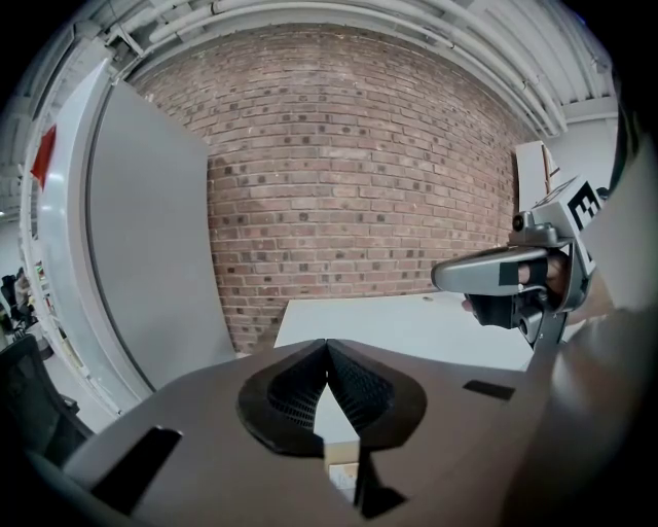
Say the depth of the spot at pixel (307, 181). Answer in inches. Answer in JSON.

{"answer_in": 25.4}

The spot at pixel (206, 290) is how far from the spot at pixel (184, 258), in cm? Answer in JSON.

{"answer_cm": 18.8}

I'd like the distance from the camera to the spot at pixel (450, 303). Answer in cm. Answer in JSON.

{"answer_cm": 70.4}

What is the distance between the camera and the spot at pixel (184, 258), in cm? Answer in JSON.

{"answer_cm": 44.1}

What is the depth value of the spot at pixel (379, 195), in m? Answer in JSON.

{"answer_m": 0.690}

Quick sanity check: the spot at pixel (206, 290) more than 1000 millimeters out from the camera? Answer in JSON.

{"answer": false}

